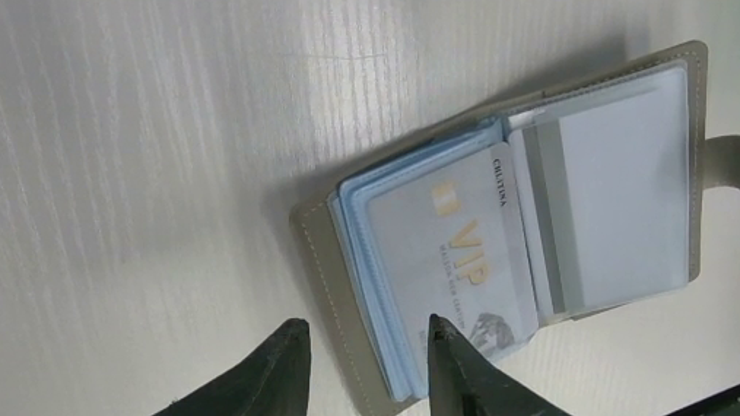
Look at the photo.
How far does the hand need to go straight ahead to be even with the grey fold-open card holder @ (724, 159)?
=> 0.087 meters
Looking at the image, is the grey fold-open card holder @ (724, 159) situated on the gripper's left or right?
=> right
